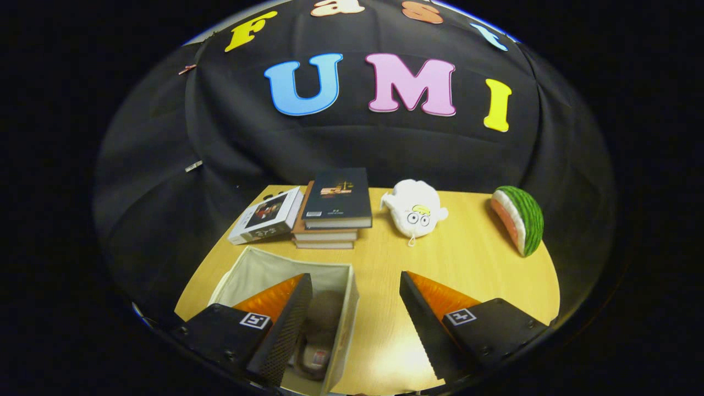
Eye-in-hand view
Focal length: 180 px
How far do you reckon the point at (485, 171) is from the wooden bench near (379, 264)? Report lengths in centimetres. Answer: 75.2 cm
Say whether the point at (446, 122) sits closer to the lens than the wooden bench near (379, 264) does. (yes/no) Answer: No
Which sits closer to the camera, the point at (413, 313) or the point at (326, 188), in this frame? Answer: The point at (413, 313)
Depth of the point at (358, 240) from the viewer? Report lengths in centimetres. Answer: 50.1 cm
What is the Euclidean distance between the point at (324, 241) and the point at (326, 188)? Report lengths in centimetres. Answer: 17.7 cm
